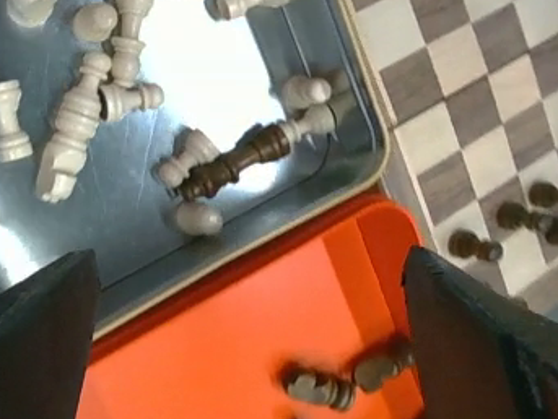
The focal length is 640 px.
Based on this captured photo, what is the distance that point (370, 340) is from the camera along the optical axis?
0.35 m

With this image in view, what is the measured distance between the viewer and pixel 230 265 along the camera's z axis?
25.7 cm

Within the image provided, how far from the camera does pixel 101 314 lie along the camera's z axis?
245mm

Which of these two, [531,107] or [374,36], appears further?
[531,107]

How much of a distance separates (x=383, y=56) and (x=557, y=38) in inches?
4.50

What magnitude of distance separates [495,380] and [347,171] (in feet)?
0.68

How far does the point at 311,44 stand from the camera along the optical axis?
29.3cm

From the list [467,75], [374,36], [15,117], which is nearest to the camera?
[15,117]

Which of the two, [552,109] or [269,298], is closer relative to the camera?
[269,298]

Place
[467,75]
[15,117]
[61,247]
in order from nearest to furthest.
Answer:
[15,117], [61,247], [467,75]

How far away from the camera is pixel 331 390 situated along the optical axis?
0.33m

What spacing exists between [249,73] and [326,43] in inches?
1.59

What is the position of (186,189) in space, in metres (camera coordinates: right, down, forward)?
(-0.041, -0.009, 0.282)

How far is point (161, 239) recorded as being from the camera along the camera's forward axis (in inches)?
11.50

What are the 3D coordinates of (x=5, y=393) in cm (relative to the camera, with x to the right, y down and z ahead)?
(-4.1, 2.8, 9.5)

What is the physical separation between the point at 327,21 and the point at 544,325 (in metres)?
0.20

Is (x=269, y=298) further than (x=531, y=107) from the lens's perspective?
No

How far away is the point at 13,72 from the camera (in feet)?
0.84

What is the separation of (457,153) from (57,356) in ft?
0.85

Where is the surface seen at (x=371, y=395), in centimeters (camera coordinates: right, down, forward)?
(5.1, 10.2, 35.6)

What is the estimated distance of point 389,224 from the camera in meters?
0.31

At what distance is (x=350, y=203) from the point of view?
27.6 centimetres

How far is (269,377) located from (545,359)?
25.6 cm
